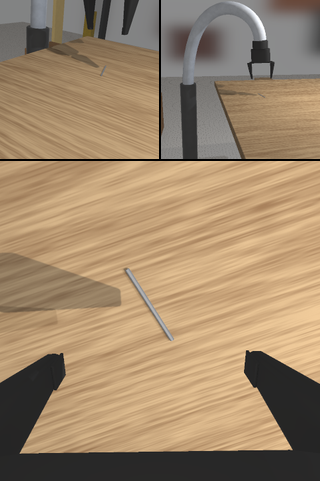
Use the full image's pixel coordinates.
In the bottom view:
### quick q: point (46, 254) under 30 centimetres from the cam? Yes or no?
yes

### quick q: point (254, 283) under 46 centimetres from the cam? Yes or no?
yes

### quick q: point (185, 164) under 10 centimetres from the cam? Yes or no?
no

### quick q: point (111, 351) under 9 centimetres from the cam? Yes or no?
no

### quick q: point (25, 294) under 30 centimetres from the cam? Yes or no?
yes

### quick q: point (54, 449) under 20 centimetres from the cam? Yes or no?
no

